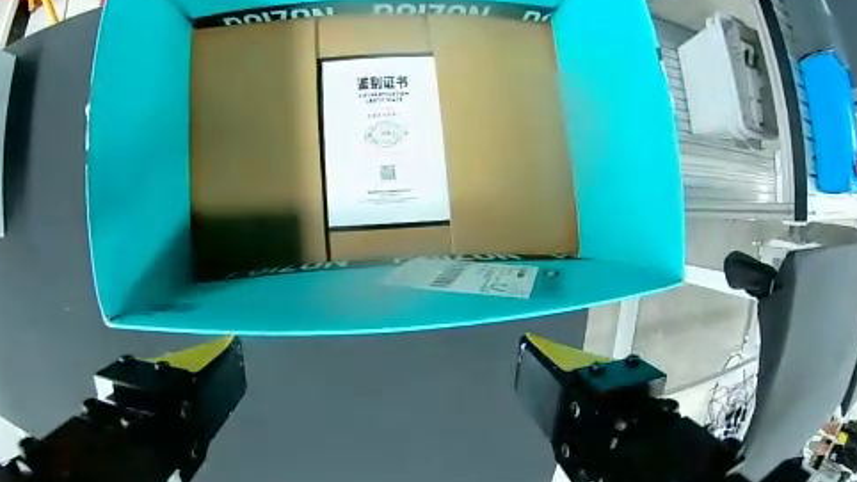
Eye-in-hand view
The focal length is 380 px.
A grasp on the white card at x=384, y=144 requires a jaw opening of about eleven centimetres.
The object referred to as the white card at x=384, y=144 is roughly sixteen centimetres long.
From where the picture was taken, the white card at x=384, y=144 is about thirty-five centimetres away.
